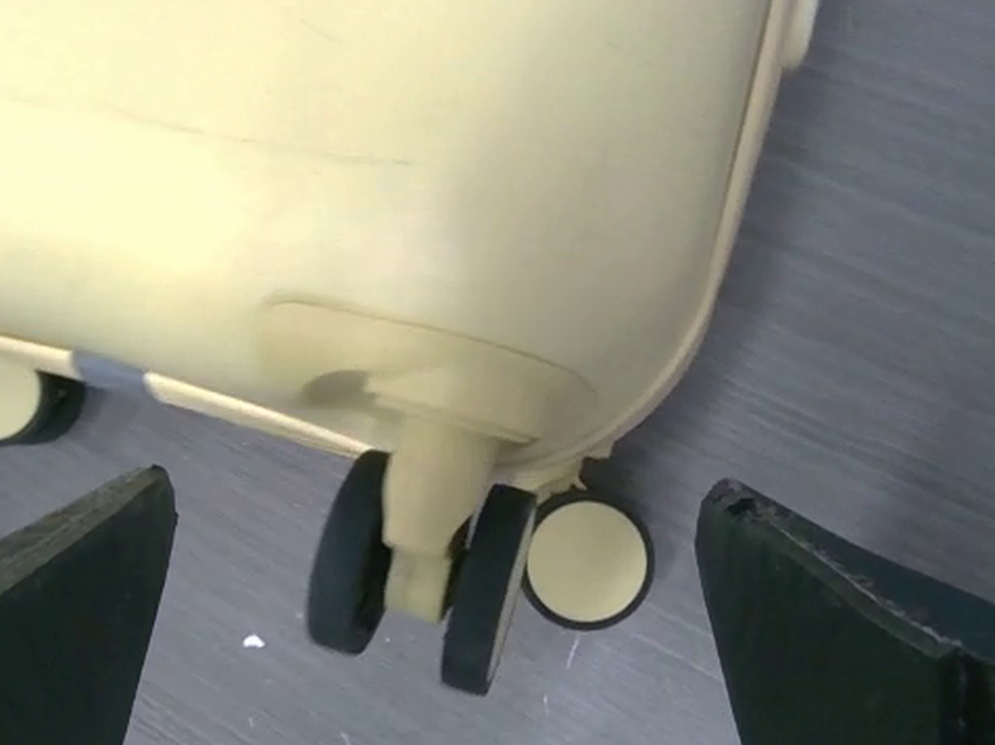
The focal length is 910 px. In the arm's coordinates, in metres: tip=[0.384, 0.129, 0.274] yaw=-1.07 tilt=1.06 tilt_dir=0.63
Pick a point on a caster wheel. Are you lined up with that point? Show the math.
Caster wheel: at (591, 554)
Where the gripper would land if it went straight down: (506, 511)
Error right in the picture ≈ 0.009 m
Error up in the picture ≈ -0.012 m
Picture right, in the arm's axes = (cos(yaw), sin(yaw)) = (cos(-1.07), sin(-1.07)) = (0.480, -0.877)
Picture up, in the arm's axes = (-sin(yaw), cos(yaw)) = (0.877, 0.480)
Move = error right × picture right + error up × picture up = 0.009 × (0.480, -0.877) + (-0.012) × (0.877, 0.480) = (-0.006, -0.014) m
Goal = tip + move = (0.384, 0.129) + (-0.006, -0.014) = (0.378, 0.115) m
Length of the move = √((-0.006)² + (-0.014)²) = 0.015 m
Lined up (within 0.02 m)? 0.015 < 0.02, so yes
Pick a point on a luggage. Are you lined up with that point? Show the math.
Luggage: at (272, 151)
Where the gripper would land if it went straight down: (506, 511)
Error right in the picture ≈ -0.044 m
Error up in the picture ≈ 0.079 m
Picture right, in the arm's axes = (cos(yaw), sin(yaw)) = (cos(-1.07), sin(-1.07)) = (0.480, -0.877)
Picture up, in the arm's axes = (-sin(yaw), cos(yaw)) = (0.877, 0.480)
Move = error right × picture right + error up × picture up = -0.044 × (0.480, -0.877) + 0.079 × (0.877, 0.480) = (0.048, 0.077) m
Goal = tip + move = (0.384, 0.129) + (0.048, 0.077) = (0.432, 0.206) m
Length of the move = √(0.048² + 0.077²) = 0.091 m
Lined up (within 0.02 m)? 0.091 ≥ 0.02, so no
